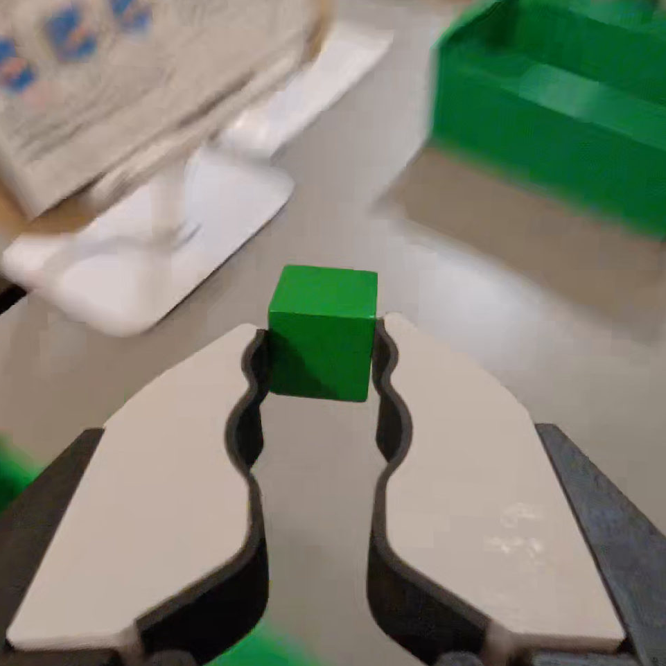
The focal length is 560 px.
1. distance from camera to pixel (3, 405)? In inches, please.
16
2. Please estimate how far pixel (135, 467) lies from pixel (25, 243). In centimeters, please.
49
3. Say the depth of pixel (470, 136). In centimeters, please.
60
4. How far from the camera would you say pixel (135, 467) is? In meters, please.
0.08
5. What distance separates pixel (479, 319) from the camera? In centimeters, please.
47
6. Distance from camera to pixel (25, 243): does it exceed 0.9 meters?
no
